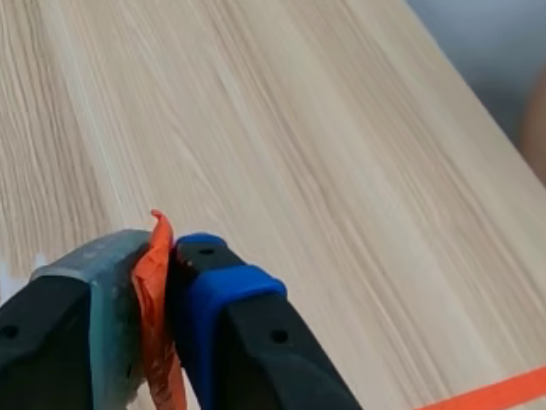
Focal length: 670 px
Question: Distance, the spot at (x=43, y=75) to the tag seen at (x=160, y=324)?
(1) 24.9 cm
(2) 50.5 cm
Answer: 2

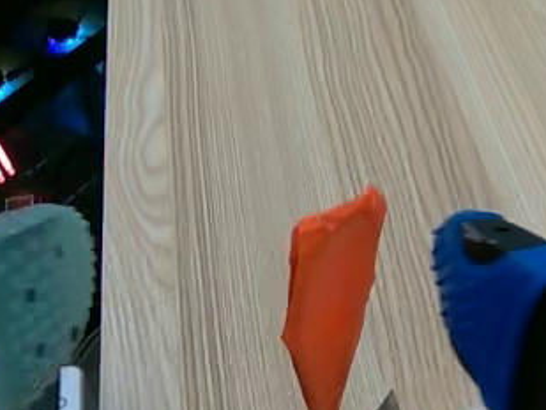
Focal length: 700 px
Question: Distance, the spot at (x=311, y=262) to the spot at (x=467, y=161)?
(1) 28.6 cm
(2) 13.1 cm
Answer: 1

